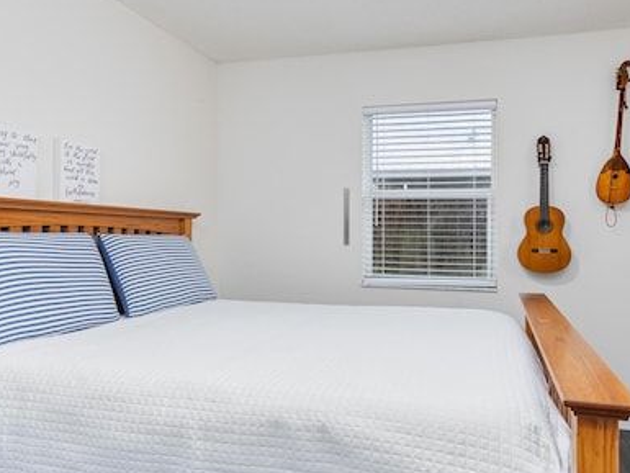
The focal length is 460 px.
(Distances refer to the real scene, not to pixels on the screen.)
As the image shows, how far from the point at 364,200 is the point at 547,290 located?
52.9 inches

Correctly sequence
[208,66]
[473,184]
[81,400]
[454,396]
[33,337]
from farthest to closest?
1. [208,66]
2. [473,184]
3. [33,337]
4. [81,400]
5. [454,396]

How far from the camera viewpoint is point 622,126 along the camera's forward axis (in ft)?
8.48

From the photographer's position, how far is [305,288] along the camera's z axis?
335 cm

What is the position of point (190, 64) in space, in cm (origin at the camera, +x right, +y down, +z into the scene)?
(-83, -118, 332)

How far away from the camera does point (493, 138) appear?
289cm

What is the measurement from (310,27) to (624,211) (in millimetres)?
2230

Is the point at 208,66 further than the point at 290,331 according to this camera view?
Yes

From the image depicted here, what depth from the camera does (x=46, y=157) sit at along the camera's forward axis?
235 centimetres

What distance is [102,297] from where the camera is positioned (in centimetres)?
202

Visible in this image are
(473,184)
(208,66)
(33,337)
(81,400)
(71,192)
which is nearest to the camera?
(81,400)

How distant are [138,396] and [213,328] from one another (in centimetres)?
61

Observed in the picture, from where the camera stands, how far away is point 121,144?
2748mm

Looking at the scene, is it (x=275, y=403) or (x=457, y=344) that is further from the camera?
(x=457, y=344)

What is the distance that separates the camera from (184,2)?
2.67 metres

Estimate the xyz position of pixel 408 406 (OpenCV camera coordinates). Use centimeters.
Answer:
(23, 40, 108)

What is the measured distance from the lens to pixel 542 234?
2680 mm

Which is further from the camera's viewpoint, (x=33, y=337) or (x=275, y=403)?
(x=33, y=337)

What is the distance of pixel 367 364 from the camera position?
1367mm

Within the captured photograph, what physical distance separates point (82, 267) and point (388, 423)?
4.82ft

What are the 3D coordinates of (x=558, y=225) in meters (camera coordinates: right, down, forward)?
(1.49, -0.07, 2.66)

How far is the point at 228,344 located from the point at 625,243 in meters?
2.39

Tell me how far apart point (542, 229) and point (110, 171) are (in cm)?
250
